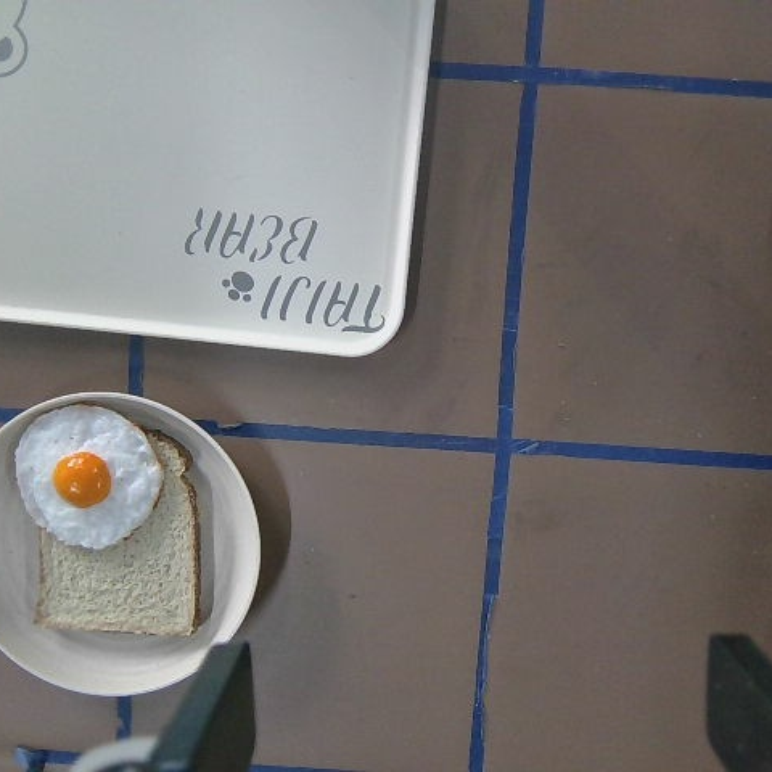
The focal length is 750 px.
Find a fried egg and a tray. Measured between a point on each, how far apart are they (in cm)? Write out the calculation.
Fried egg: at (89, 473), depth ≈ 46.1 cm
Tray: at (168, 169), depth ≈ 47.6 cm
Difference across the image ≈ 19.7 cm
Depth difference = 47.6 - 46.1 = 1.5 cm
Distance = √(difference across the image² + depth difference²) = √(19.7² + 1.5²) = 19.8 cm
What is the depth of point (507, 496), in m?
0.495
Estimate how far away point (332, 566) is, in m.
0.501
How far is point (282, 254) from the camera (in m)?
0.480
